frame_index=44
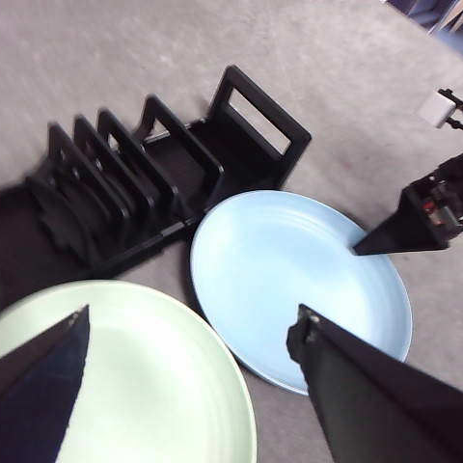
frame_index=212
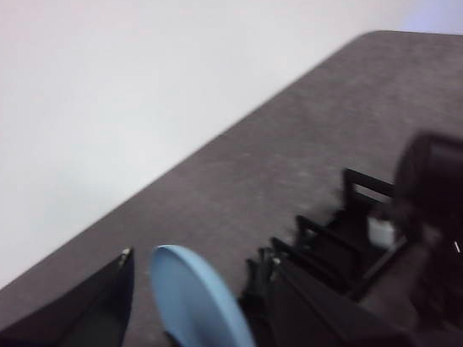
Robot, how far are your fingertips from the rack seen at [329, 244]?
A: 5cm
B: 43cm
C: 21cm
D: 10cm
B
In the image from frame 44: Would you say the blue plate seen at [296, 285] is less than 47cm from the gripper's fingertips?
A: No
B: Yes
B
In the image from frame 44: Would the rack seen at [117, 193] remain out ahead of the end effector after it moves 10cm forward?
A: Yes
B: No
A
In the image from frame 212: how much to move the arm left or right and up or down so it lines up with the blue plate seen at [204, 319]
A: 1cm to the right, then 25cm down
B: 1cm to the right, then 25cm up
A
